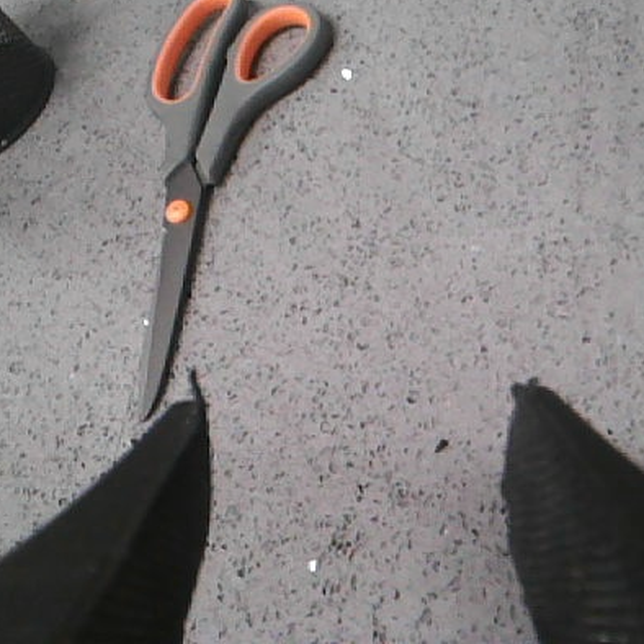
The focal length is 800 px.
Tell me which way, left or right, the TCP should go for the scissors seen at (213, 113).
Left, as far as I can tell.
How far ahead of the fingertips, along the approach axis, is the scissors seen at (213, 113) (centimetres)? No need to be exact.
23 centimetres in the pointing direction.
